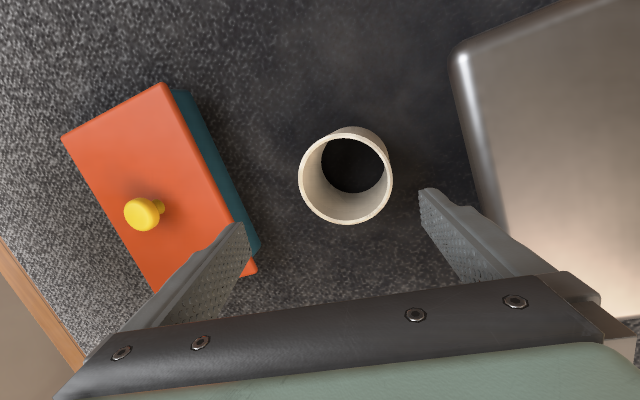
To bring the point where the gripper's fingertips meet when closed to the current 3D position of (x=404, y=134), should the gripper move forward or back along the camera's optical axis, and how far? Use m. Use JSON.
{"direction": "forward", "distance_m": 0.069}

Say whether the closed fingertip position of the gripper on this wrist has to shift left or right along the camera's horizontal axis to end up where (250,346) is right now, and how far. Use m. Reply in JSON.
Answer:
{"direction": "left", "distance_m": 0.023}

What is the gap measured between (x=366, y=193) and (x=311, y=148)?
3.27 inches

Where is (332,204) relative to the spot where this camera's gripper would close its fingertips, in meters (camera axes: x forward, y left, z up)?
(0.064, -0.004, 0.011)

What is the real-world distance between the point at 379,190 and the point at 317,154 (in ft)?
0.201

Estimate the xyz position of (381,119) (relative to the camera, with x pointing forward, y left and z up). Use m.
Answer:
(0.254, -0.054, 0.070)

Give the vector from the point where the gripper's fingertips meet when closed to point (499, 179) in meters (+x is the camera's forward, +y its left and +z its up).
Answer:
(0.003, -0.109, 0.028)

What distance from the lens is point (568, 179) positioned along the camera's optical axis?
0.590 ft

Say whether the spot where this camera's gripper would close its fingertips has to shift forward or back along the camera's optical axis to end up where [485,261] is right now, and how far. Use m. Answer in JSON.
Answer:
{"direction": "back", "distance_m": 0.089}

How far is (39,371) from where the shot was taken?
4.235 feet

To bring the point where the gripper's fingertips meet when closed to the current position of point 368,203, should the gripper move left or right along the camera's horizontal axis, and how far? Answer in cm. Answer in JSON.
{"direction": "right", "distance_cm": 3.3}

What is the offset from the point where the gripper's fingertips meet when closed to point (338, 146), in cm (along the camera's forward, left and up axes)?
(8.4, -1.0, 6.4)

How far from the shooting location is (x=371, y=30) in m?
0.233

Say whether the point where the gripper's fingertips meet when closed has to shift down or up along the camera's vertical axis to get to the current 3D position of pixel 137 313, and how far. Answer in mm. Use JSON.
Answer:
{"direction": "down", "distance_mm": 27}

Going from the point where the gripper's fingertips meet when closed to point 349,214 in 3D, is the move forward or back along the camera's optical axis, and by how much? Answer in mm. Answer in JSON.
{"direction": "forward", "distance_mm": 50}

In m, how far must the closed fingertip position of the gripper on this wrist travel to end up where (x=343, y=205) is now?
0.070

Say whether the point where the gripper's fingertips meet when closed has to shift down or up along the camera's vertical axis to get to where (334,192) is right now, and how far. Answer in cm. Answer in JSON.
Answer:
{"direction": "up", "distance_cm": 2.2}

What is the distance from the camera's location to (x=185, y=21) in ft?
0.853

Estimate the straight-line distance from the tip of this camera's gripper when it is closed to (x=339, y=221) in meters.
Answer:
0.042

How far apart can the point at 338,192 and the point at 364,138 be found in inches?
3.36
